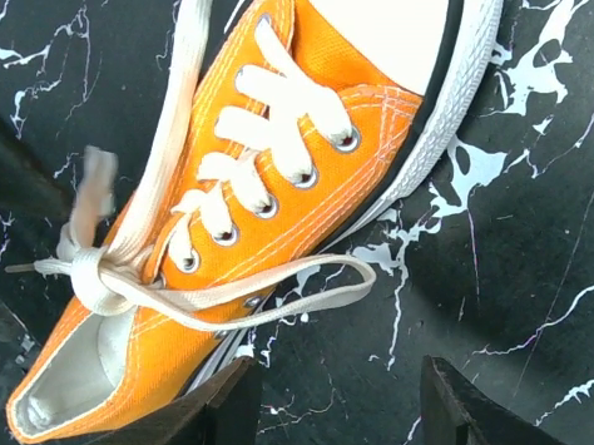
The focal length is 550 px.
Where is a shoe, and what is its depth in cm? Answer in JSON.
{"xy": [307, 136], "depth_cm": 16.4}
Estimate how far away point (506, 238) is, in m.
0.195
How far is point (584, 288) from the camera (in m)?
0.188
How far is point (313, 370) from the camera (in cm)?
24.3
